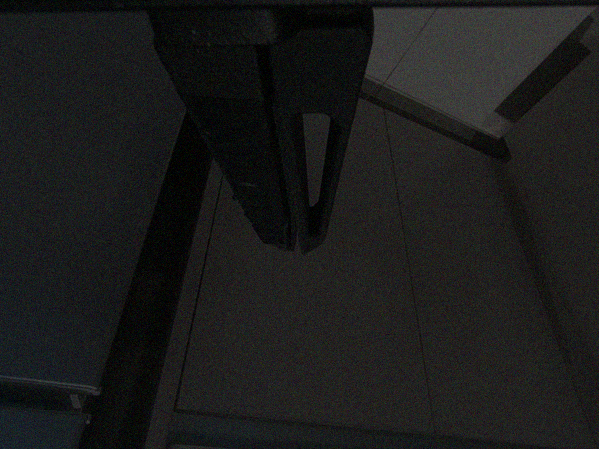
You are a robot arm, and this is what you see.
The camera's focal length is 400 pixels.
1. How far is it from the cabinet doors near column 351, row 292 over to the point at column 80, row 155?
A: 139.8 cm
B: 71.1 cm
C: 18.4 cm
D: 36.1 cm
D
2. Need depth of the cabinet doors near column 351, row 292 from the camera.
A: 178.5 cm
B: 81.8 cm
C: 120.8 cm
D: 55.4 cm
D
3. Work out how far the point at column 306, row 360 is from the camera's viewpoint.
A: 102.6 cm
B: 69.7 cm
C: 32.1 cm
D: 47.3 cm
D
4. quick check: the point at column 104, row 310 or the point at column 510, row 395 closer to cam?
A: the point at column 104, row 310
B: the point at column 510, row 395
A
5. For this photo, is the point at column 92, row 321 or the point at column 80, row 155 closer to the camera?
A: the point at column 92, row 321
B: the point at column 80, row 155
A
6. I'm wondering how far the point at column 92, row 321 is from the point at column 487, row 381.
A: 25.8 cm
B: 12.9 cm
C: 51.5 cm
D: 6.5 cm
C
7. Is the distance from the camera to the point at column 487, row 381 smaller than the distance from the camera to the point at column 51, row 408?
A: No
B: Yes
A
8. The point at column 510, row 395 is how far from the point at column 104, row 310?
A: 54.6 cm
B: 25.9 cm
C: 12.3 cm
A
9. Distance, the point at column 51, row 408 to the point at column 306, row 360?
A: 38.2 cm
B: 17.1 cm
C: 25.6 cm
C
